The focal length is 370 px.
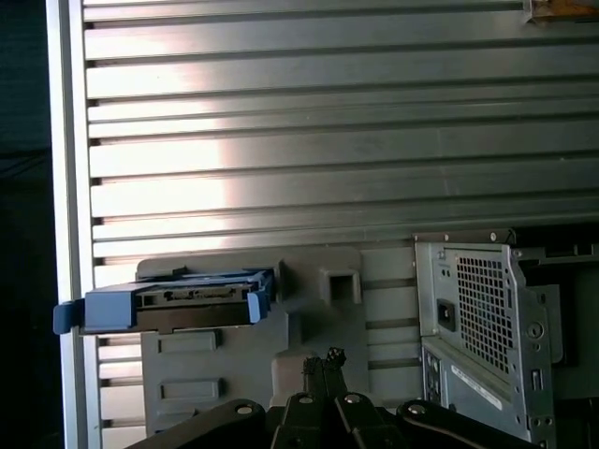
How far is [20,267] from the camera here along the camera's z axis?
45.71 inches

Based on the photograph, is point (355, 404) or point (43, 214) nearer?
point (355, 404)

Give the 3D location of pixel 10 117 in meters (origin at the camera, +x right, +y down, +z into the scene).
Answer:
(-0.938, -0.361, 1.188)

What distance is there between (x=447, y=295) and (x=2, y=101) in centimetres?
147.4

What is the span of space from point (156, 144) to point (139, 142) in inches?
0.67

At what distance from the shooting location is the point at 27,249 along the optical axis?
1.164 meters

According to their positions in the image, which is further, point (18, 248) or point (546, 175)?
point (18, 248)

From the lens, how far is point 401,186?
14.66 inches

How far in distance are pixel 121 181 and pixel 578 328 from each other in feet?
1.277

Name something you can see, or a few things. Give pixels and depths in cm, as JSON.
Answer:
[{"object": "disk", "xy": [177, 300], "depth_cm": 21.2}]

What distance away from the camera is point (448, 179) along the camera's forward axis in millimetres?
374

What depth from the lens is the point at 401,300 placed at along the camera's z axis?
369mm

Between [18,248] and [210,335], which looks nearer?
[210,335]

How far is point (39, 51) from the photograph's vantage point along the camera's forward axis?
119.4 cm

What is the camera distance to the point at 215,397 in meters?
0.344

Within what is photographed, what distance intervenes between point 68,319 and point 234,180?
204 mm

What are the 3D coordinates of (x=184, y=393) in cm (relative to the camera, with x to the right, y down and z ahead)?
(-10.8, 15.5, 34.5)

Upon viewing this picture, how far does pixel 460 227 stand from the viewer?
1.224ft
